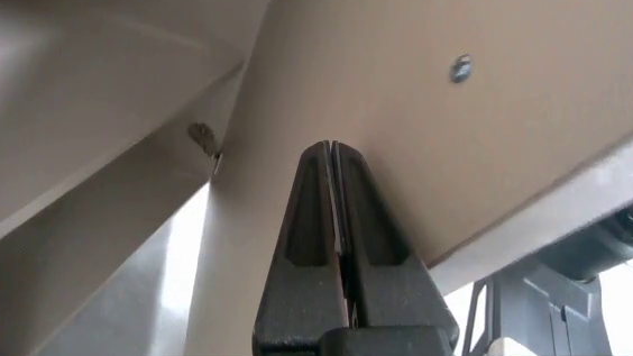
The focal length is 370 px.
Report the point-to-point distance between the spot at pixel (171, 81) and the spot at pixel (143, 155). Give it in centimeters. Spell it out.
twenty-six centimetres

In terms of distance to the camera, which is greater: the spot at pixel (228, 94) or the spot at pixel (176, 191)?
the spot at pixel (176, 191)

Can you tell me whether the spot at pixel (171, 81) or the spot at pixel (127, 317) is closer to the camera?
the spot at pixel (171, 81)

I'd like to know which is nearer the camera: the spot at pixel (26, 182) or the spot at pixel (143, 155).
the spot at pixel (26, 182)

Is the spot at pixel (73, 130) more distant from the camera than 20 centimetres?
yep

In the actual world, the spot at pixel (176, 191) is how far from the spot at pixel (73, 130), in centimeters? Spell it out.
twenty-eight centimetres

